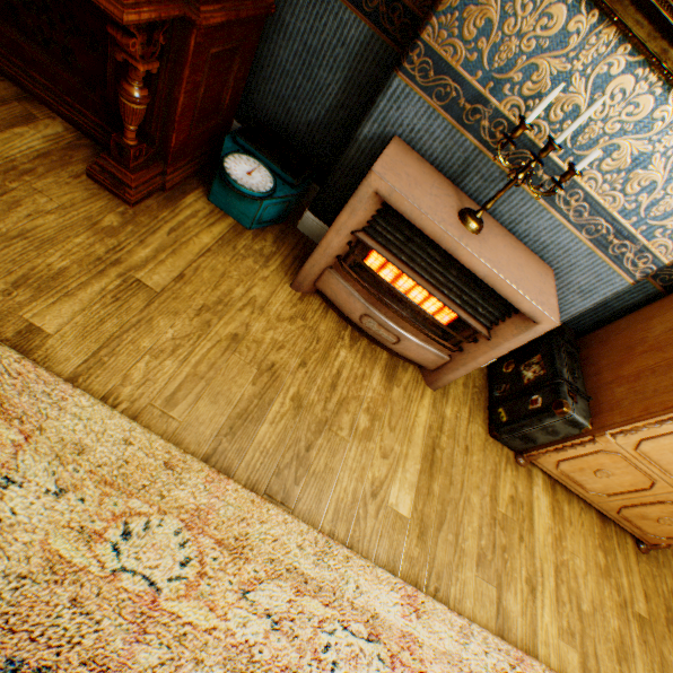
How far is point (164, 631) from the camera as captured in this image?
1.16 m

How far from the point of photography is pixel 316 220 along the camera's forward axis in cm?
249

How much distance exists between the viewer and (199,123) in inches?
82.3

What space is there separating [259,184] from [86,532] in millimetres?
1857

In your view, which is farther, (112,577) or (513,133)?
(513,133)

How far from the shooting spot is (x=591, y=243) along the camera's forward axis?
6.65ft

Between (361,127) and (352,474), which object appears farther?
(361,127)

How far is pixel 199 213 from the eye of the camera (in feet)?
7.14

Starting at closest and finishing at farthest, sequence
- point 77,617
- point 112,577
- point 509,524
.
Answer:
1. point 77,617
2. point 112,577
3. point 509,524

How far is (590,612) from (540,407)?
127 centimetres

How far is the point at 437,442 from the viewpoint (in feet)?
7.41

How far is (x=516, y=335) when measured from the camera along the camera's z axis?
1955 millimetres

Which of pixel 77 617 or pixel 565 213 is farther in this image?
pixel 565 213

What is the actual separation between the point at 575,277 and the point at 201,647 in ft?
8.32

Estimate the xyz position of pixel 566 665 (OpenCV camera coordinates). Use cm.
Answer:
(123, 176, 194)

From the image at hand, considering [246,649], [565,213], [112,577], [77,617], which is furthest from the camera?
[565,213]

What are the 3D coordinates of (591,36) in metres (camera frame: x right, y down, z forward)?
(1.04, -1.23, 1.50)

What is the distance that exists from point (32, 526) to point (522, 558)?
94.8 inches

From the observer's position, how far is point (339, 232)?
74.0 inches

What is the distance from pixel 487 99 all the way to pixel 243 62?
4.46 feet

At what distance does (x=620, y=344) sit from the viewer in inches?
94.3

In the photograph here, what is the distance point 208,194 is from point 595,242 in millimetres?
2291

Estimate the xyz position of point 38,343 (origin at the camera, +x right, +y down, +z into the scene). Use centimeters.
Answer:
(-118, 3, 142)
